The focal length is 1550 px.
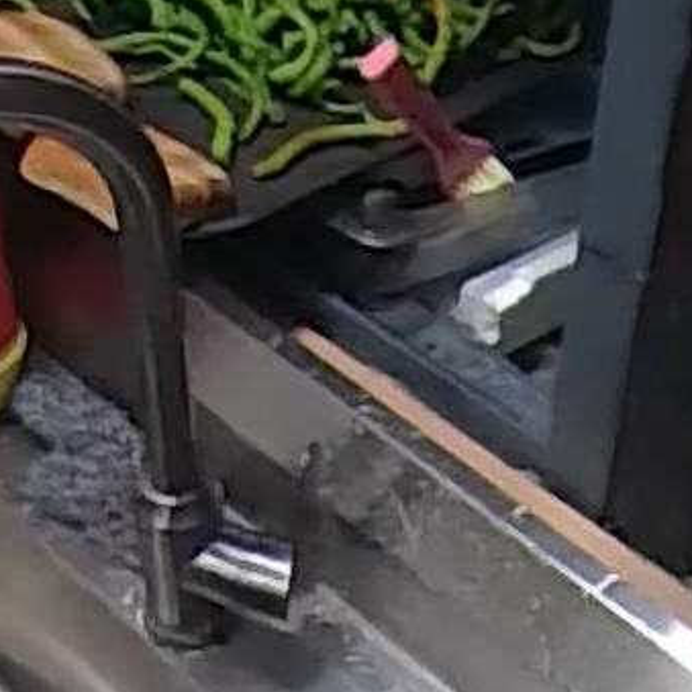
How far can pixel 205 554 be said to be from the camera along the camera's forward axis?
2.348 ft

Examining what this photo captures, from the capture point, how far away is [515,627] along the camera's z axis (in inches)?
26.75

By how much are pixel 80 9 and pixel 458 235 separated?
0.790 ft

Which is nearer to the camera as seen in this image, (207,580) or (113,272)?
(207,580)

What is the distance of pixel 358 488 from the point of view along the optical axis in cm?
72.9

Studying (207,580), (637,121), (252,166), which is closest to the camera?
(637,121)

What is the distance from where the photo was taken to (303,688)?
2.425ft

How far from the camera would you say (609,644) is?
0.645 m

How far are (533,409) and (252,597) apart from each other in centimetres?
19.2

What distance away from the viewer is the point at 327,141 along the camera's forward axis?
831 mm

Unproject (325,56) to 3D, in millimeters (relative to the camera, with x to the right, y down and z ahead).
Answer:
(-10, -155, 856)

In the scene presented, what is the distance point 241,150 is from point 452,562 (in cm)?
25.5

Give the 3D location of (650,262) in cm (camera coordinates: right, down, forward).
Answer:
(12.9, -3.5, 65.9)

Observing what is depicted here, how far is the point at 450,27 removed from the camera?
0.889m

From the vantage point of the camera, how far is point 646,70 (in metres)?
0.613

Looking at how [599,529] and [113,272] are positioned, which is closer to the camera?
[599,529]

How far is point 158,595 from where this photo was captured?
750mm

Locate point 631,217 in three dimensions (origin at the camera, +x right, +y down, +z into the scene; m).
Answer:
(0.120, -0.053, 0.650)

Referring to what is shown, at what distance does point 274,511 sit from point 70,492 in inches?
4.38

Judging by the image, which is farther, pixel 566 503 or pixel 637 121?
pixel 566 503

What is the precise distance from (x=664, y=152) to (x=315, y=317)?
0.895 ft

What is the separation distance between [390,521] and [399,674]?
0.270 ft

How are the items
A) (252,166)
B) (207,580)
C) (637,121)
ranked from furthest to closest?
(252,166) → (207,580) → (637,121)
